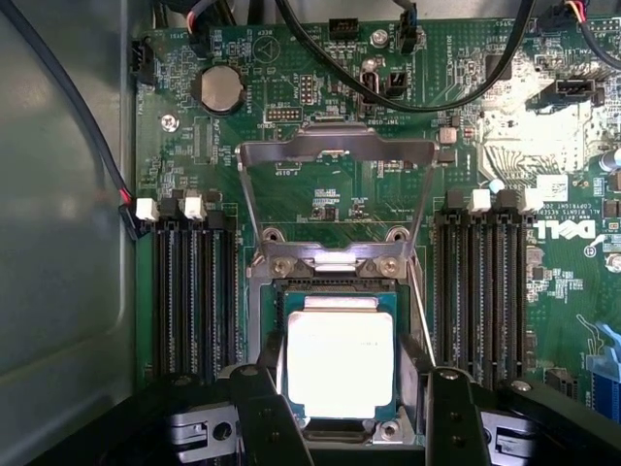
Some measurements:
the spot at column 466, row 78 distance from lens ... 166 millimetres.
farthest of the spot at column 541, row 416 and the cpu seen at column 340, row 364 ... The cpu seen at column 340, row 364.
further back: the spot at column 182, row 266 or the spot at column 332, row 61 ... The spot at column 182, row 266.
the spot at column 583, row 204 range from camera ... 164 millimetres.
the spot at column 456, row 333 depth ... 163 millimetres.
